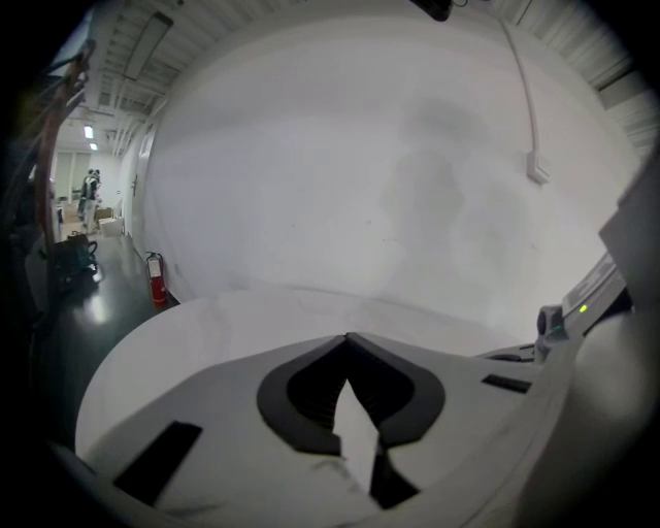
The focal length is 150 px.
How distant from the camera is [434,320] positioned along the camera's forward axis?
40.8 centimetres

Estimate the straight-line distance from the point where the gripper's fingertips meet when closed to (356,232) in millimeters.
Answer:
367

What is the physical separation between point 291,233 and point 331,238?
13.2 cm

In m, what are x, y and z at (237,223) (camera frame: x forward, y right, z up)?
(0.511, -0.364, 0.142)

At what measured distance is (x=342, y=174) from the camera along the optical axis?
1.372 feet

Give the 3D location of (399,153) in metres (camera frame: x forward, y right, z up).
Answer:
(0.371, 0.180, 0.308)

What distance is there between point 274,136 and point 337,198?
0.327m

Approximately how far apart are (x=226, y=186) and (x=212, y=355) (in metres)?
0.601

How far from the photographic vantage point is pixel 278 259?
49.9 centimetres

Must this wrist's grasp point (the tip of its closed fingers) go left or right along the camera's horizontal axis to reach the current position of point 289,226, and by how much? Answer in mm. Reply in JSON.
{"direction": "left", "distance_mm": 157}

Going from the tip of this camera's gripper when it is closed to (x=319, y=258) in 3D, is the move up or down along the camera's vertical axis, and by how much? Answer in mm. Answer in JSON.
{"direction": "up", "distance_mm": 63}

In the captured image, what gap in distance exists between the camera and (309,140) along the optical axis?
1.354 ft

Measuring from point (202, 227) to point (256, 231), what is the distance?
0.316 m

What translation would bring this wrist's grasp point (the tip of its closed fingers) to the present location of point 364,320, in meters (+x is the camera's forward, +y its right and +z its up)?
(0.243, 0.060, -0.086)

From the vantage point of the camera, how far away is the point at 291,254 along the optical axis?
0.489 meters

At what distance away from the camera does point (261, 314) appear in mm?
284

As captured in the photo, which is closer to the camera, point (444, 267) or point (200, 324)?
point (200, 324)

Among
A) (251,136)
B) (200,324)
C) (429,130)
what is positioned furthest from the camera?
(251,136)

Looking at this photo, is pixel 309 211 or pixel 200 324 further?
pixel 309 211

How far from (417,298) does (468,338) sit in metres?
0.196

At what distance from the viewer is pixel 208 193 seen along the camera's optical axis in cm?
52.0

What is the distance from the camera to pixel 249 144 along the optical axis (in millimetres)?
451

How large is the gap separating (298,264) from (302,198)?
0.683ft

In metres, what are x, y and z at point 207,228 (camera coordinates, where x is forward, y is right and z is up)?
(0.546, -0.548, 0.142)

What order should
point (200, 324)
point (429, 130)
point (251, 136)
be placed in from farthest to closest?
point (251, 136)
point (429, 130)
point (200, 324)

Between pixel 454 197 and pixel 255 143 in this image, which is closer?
pixel 454 197

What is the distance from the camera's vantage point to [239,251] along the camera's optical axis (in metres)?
0.526
